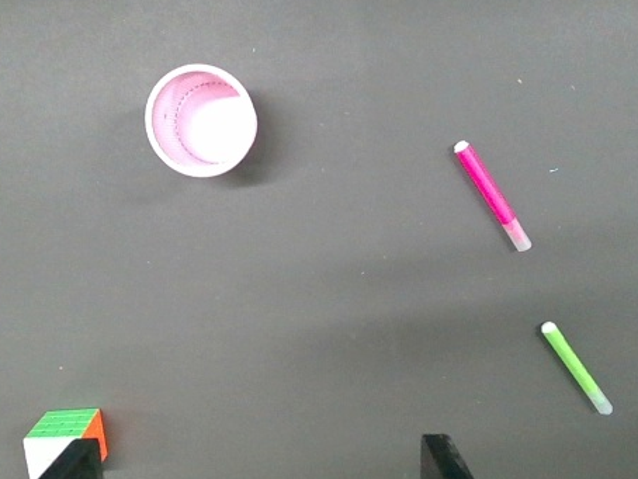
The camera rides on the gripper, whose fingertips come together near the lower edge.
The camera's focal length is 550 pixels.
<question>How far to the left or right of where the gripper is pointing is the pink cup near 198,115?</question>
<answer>Left by 3.4 in</answer>
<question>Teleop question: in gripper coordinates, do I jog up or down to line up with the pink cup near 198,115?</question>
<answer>Up</answer>
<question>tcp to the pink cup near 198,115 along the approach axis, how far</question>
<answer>15.0 in</answer>
